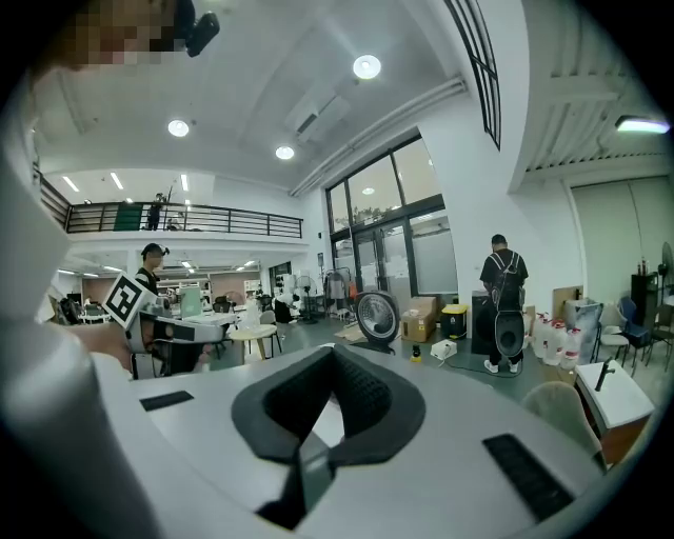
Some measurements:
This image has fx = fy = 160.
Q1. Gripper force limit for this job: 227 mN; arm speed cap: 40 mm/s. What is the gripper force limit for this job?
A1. The gripper force limit is 227 mN.

Q2. Checking: how far is the spot at pixel (336,168) from my camera right now? Reply in plain English.
A2. Roughly 4.37 meters.

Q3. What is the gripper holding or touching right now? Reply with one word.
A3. Nothing

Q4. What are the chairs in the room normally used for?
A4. Sitting on

Q5. So which is further, the spot at pixel (231,167) or the floor fan seen at (378,313)? Reply in plain English.
A5. I think the spot at pixel (231,167).

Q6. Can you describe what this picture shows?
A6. A fisheye view over a gripper shows a large white-walled workspace with tall windows, a railed balcony, tables, chairs and a few people.

Q7. Which one is closer to the lens, the spot at pixel (473,217) or the spot at pixel (392,213), in this image? Reply in plain English.
A7. The spot at pixel (473,217) sits closer.

Q8. Judging from the image, how far is the floor fan seen at (378,313) from the spot at pixel (336,168)? Reply in plain English.
A8. Looks like 4.81 meters.

